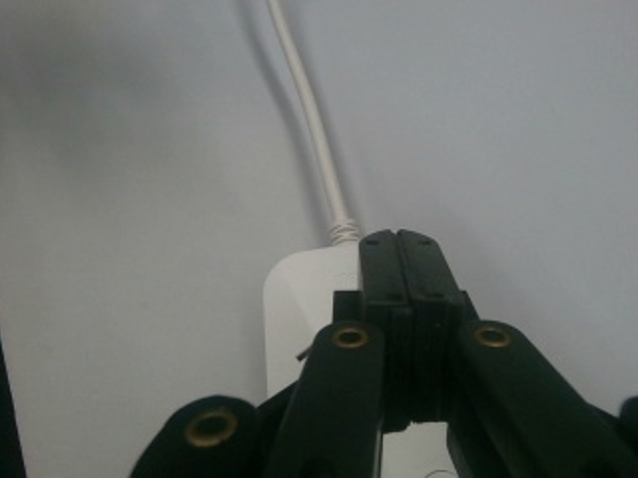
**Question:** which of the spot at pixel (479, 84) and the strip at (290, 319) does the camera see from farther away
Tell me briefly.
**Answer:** The spot at pixel (479, 84), by depth.

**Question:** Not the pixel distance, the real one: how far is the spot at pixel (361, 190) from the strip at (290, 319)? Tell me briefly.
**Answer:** 8.7 centimetres

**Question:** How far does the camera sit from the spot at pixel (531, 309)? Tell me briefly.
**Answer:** It's roughly 18.3 centimetres from the lens.

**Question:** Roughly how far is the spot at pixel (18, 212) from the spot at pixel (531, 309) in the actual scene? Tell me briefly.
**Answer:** Best guess: 24.7 centimetres.

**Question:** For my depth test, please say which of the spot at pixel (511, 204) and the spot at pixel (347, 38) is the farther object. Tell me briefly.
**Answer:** The spot at pixel (347, 38), I'd say.

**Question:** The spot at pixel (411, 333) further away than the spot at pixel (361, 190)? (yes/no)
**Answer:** No

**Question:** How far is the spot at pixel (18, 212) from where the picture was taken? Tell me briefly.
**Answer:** It's about 22.2 centimetres away.

